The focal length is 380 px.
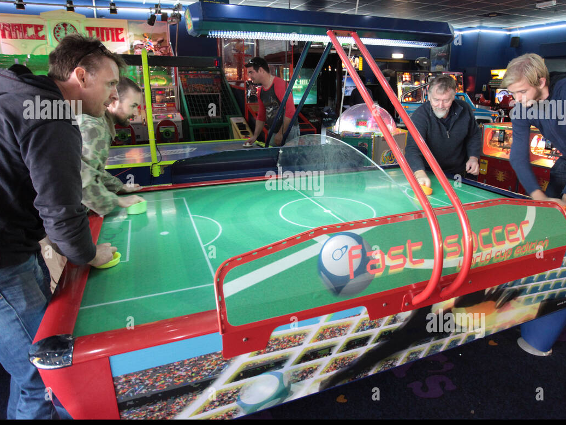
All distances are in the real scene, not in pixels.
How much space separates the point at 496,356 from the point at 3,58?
9046 millimetres

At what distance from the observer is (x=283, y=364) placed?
1.31 m

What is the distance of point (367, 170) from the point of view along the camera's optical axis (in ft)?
8.91

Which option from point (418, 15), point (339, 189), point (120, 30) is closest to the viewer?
point (339, 189)

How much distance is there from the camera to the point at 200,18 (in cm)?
177

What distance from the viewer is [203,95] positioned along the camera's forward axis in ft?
22.7

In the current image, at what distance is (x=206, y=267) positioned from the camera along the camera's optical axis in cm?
154

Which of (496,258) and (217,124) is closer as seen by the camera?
(496,258)

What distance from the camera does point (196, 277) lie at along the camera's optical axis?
1.47 meters

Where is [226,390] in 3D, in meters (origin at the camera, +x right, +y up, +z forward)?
(-0.18, -0.58, 1.25)

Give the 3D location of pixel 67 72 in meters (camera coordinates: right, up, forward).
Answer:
(-0.74, 0.48, 1.32)

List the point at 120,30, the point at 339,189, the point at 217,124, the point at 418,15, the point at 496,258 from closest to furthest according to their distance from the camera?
the point at 496,258 → the point at 339,189 → the point at 217,124 → the point at 120,30 → the point at 418,15

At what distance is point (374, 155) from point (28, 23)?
771cm

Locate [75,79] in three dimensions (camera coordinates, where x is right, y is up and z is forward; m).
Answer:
(-0.72, 0.46, 1.33)

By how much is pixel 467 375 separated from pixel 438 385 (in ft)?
0.69

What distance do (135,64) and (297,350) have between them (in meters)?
3.18

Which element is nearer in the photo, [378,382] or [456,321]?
[456,321]

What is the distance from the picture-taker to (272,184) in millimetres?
2745

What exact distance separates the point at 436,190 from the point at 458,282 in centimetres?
119

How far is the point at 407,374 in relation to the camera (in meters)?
2.23

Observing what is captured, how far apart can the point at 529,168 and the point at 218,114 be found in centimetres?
531

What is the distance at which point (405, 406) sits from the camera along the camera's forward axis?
198cm

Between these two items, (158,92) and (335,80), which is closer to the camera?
(158,92)
